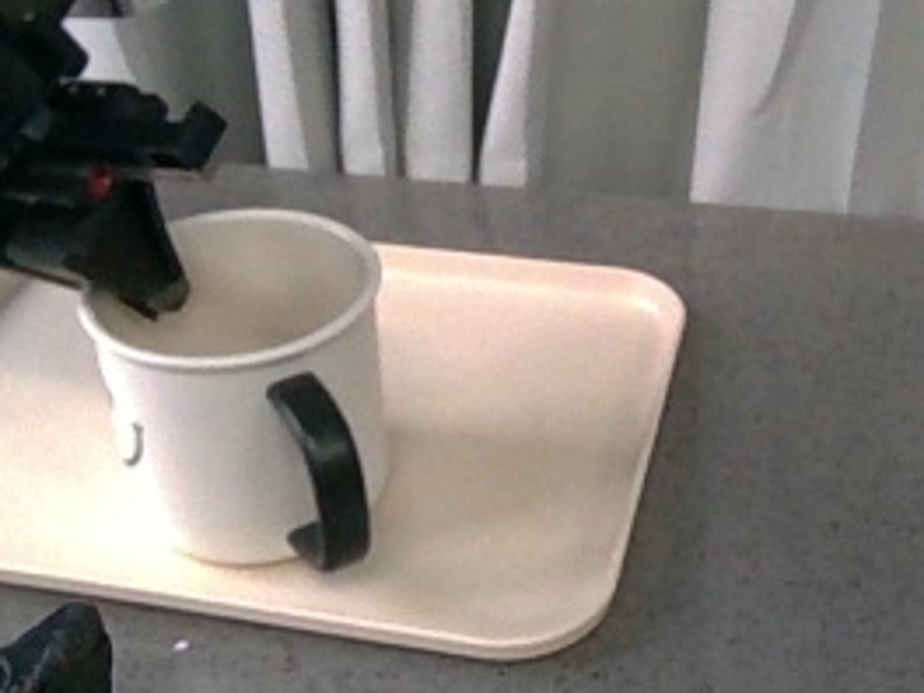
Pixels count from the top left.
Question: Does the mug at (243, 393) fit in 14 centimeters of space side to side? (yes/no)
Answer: yes

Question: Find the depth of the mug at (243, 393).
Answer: roughly 404 millimeters

